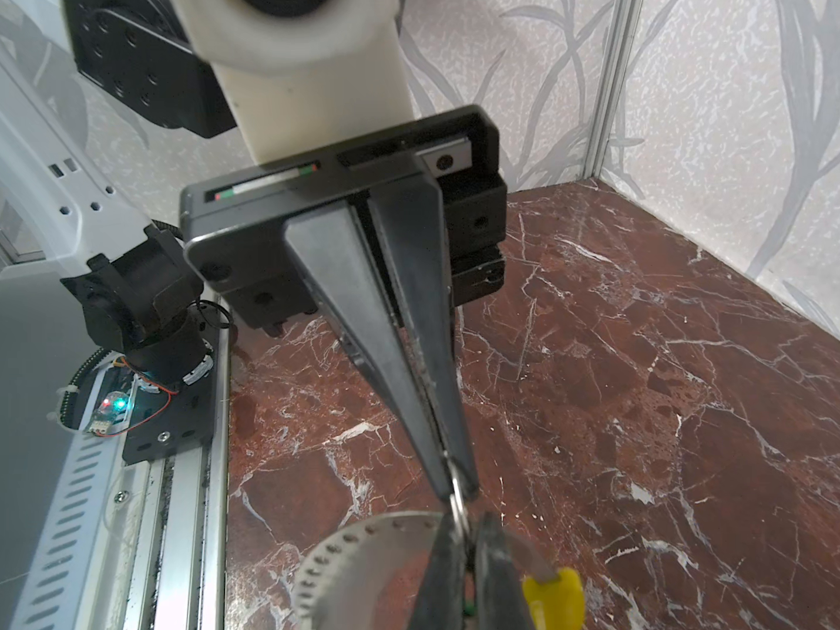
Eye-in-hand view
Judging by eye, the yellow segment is 12 cm from the camera.
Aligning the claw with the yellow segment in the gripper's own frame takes 3 cm right and 4 cm down.
